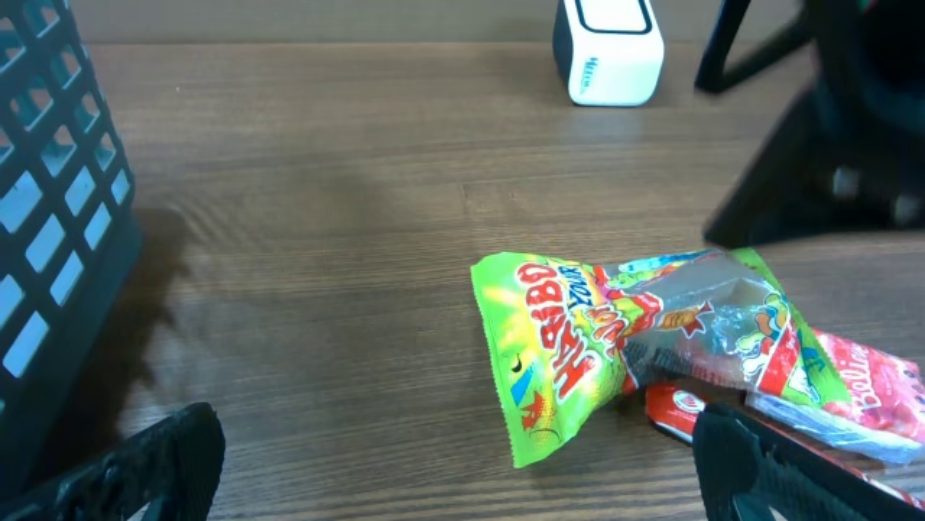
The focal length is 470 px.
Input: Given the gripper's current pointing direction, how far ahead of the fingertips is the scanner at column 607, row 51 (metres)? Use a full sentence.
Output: Projected onto the approach axis, the distance from the fingertips to the scanner at column 607, row 51 comes to 0.406 m.
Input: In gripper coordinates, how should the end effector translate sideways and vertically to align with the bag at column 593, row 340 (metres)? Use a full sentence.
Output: Move the gripper 0.060 m to the right and 0.056 m down.
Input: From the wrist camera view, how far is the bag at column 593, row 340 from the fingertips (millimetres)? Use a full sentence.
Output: The bag at column 593, row 340 sits 136 mm from the gripper's fingertips.
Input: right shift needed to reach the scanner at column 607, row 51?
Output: yes
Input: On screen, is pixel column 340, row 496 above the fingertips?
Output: No.
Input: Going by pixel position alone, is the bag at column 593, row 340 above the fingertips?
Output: Yes.
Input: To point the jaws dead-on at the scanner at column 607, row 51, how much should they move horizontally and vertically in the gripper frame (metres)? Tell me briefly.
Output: Move 0.134 m to the right and 0.056 m up.
